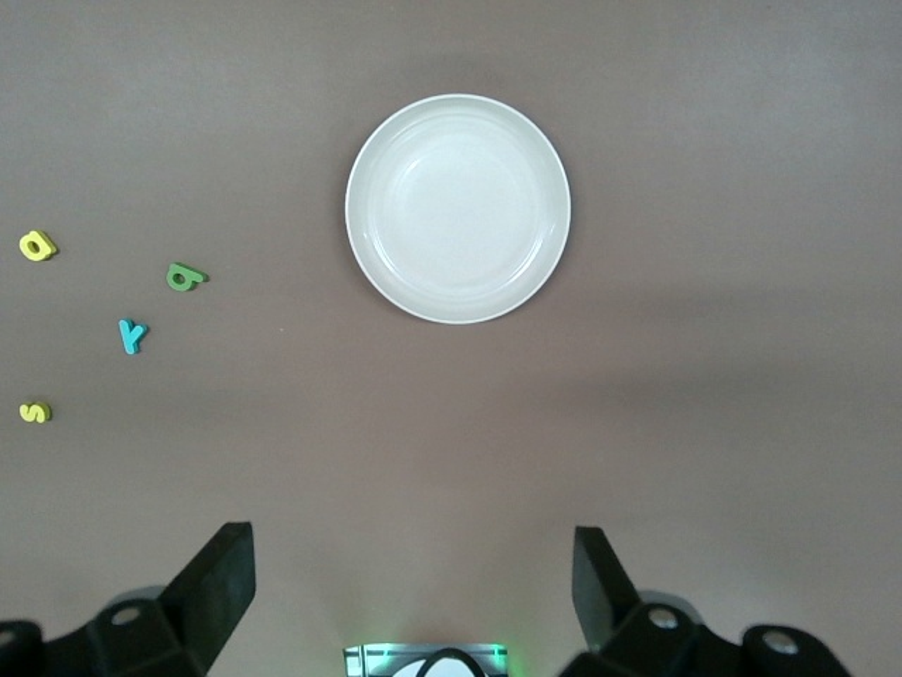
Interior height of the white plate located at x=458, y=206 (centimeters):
1.8
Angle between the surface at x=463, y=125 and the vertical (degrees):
70
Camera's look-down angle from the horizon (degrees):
73
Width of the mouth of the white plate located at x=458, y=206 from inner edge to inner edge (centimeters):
18.7
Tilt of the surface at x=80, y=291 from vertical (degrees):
90
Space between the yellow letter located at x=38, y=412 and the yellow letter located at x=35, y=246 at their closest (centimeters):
14.9
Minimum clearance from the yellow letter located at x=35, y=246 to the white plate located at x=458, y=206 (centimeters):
28.0
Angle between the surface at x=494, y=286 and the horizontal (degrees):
22
